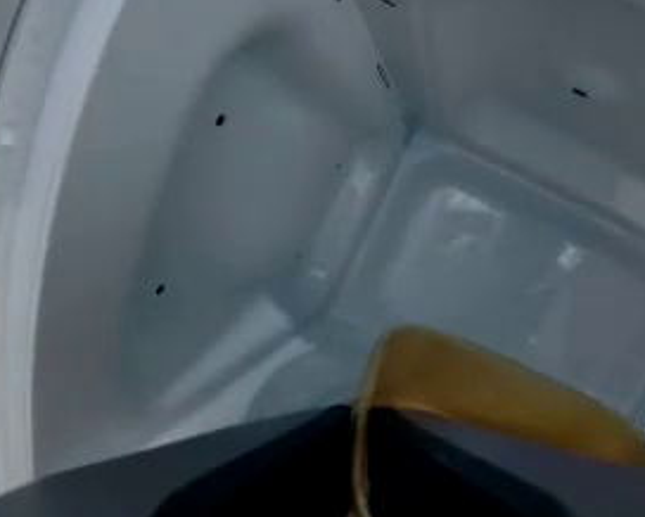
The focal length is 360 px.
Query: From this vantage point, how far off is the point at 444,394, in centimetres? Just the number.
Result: 16.1
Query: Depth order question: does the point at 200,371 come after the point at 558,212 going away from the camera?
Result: no
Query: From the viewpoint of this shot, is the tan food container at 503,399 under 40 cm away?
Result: yes
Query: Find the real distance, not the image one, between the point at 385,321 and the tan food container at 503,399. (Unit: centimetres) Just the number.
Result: 13.7
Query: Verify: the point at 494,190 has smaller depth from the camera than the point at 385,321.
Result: yes
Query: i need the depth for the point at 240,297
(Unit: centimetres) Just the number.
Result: 16.4
